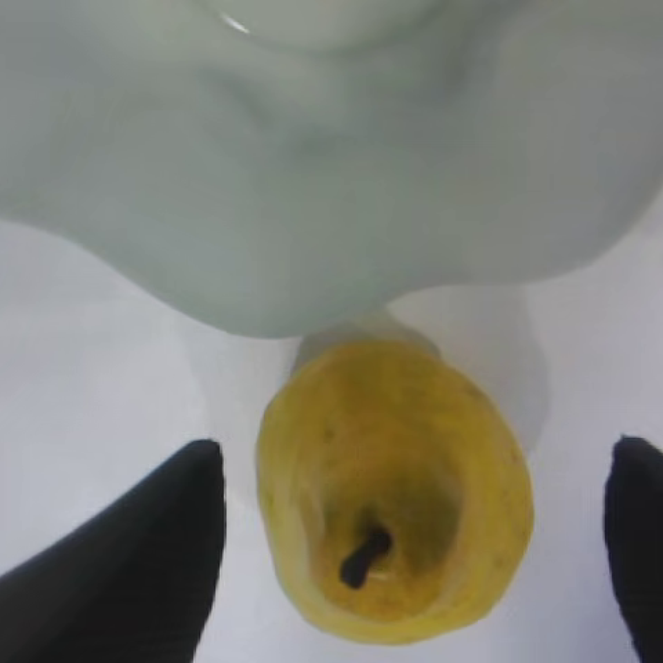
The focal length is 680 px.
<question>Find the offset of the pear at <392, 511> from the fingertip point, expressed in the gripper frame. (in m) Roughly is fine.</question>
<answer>left by 0.00; down by 0.01; forward by 0.00</answer>
